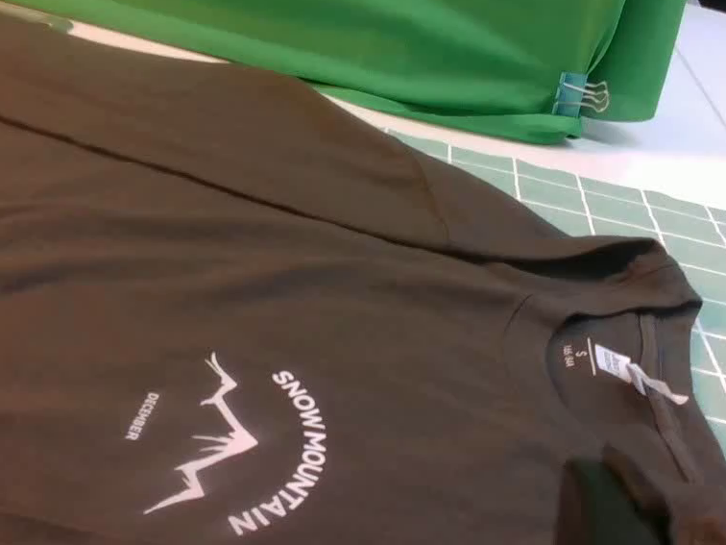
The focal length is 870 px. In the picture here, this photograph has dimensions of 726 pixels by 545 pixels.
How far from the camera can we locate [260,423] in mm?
348

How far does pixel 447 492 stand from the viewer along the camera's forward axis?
337 mm

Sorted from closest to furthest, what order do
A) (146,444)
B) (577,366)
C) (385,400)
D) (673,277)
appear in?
(146,444), (385,400), (577,366), (673,277)

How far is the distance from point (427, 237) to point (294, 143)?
12.9 centimetres

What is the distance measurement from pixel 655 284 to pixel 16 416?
1.153ft

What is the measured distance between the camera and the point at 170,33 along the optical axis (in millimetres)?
677

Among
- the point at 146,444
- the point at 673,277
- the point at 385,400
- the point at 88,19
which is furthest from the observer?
the point at 88,19

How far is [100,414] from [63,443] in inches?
0.80

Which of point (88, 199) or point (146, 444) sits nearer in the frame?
point (146, 444)

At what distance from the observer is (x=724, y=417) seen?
0.428 metres

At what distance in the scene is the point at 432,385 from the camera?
0.393 metres

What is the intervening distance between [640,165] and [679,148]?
0.079 meters

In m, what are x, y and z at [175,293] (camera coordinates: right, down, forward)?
(-0.088, 0.010, 0.408)

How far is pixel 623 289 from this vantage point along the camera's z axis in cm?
50.2

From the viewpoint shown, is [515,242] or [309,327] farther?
[515,242]

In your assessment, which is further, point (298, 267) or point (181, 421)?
point (298, 267)

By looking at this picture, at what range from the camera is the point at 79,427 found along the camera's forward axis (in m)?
0.324

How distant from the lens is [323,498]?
0.321 m

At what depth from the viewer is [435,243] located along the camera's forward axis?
19.83 inches

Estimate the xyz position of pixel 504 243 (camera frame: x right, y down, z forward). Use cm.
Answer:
(8.4, -1.7, 51.7)

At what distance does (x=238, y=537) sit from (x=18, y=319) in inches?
5.67

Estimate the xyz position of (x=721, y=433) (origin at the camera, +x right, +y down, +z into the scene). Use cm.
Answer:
(17.2, 7.7, 41.7)

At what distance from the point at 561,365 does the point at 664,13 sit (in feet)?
1.181
